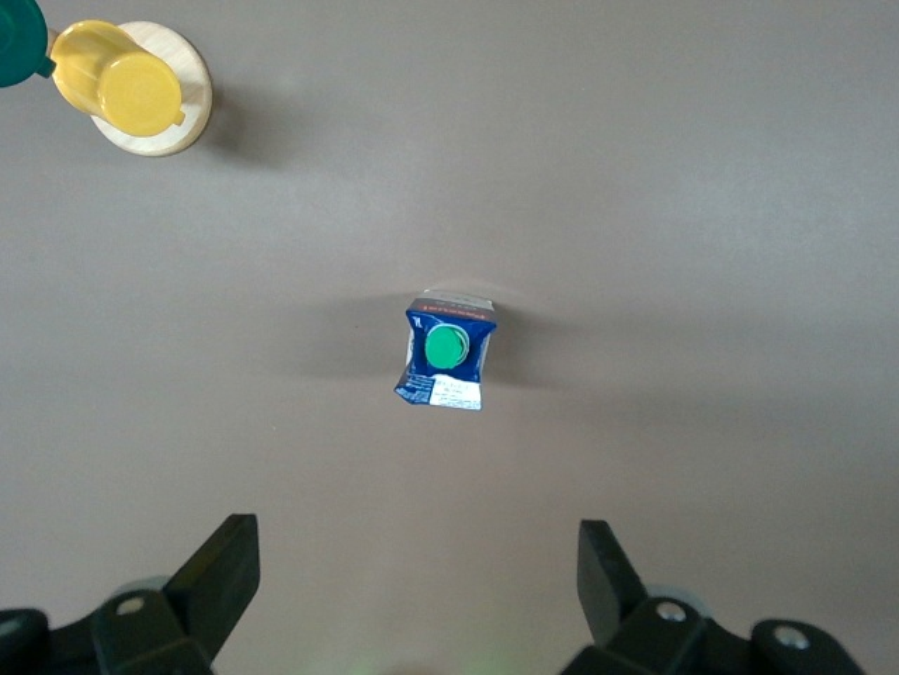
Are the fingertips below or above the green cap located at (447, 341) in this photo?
Below.

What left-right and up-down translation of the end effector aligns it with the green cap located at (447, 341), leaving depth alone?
Right 0.5 cm / up 4.3 cm.

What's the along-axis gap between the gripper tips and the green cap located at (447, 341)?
24.4 cm.

